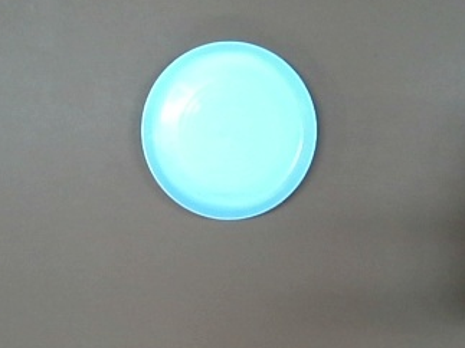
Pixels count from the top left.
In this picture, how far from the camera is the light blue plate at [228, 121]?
597 mm from the camera.
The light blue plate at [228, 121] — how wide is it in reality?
It's about 185 mm across.
